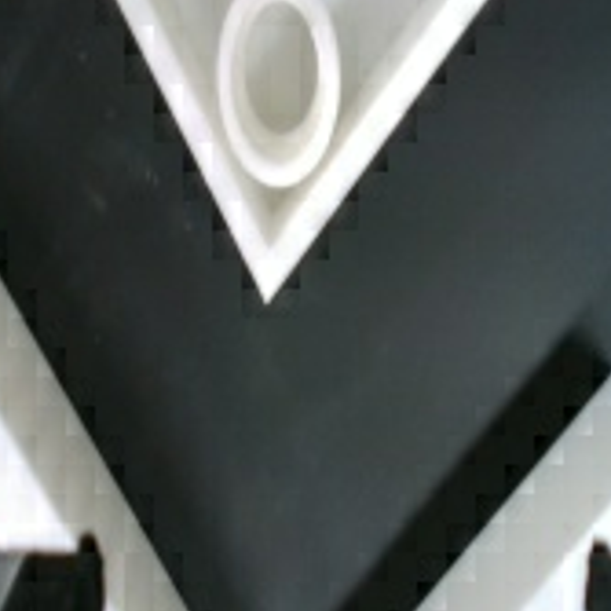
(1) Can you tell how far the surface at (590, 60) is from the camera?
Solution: around 18.4 cm
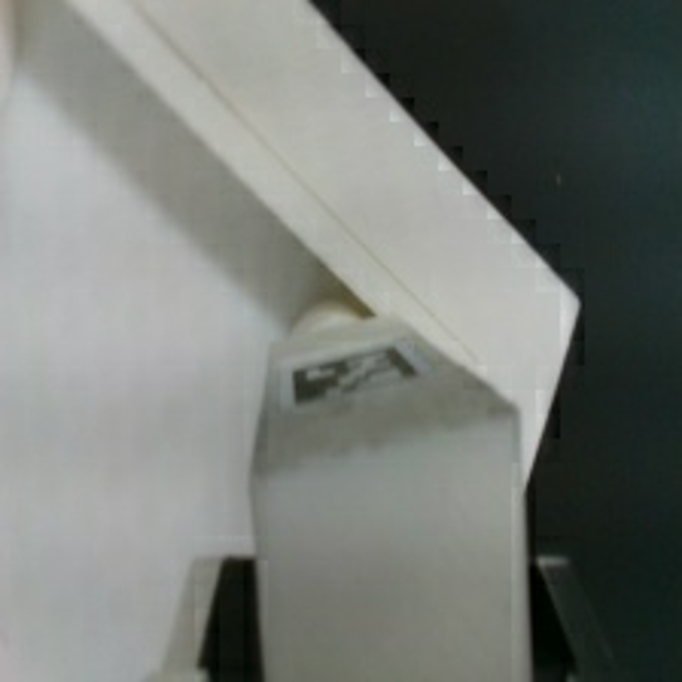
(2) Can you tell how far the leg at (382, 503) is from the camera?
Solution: around 6.1 cm
